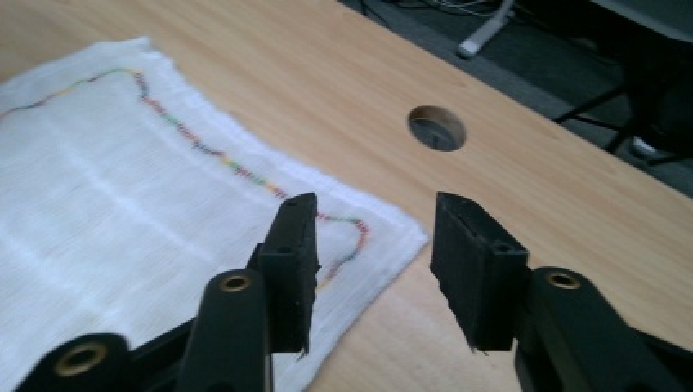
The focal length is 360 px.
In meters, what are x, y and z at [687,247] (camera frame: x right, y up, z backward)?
(0.255, -0.039, -0.264)

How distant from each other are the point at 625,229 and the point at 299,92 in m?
0.267

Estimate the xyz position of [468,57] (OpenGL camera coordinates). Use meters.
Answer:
(0.518, 0.584, -1.499)

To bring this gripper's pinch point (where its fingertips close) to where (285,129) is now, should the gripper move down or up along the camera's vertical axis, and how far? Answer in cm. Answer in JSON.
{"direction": "up", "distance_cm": 5.4}

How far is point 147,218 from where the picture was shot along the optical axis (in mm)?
201

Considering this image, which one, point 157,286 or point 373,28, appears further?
point 373,28

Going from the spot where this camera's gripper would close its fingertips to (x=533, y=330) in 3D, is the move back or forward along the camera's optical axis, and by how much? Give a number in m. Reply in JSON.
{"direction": "back", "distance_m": 0.046}

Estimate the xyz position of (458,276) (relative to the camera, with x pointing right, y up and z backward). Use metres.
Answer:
(0.027, -0.019, -0.084)

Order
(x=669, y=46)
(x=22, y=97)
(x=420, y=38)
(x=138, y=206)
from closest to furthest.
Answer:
(x=138, y=206) → (x=22, y=97) → (x=669, y=46) → (x=420, y=38)

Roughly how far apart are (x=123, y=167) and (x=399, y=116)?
19.6cm

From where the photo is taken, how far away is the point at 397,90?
30.0 centimetres

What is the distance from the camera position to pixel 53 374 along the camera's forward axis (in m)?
0.050

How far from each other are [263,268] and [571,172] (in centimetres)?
29.4

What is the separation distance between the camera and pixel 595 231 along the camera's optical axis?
0.257 meters

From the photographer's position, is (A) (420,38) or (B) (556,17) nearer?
(A) (420,38)

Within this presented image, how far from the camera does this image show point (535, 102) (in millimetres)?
1434

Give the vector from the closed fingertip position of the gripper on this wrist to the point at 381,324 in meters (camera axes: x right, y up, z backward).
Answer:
(0.011, -0.064, -0.081)

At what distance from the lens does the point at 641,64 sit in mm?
868

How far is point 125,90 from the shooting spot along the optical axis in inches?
9.74

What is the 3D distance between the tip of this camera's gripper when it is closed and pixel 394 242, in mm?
114

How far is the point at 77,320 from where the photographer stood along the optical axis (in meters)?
0.168

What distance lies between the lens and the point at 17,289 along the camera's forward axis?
169 millimetres

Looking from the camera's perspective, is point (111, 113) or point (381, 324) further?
point (111, 113)

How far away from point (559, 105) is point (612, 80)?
16.48 inches

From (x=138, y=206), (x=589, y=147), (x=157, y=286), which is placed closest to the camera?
(x=157, y=286)

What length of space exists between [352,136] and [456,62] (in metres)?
1.394

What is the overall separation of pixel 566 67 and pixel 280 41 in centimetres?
174.6
